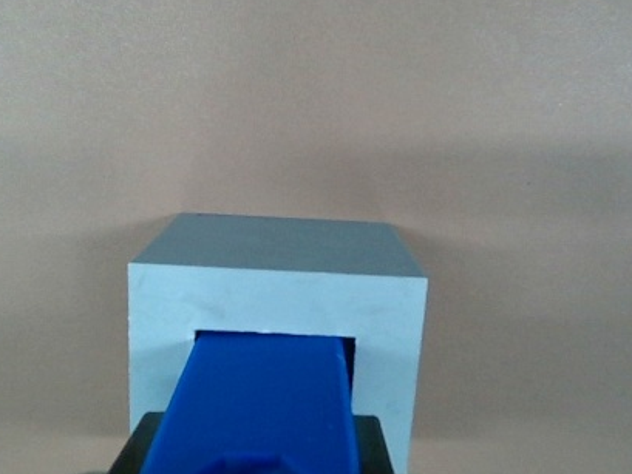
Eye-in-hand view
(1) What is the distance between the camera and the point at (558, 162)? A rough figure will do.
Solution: Roughly 0.25 meters.
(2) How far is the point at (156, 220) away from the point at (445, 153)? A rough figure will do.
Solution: Roughly 0.13 meters.
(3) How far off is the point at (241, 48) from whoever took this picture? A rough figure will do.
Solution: Roughly 0.24 meters.
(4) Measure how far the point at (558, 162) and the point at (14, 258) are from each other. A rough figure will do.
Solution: Roughly 0.24 meters.
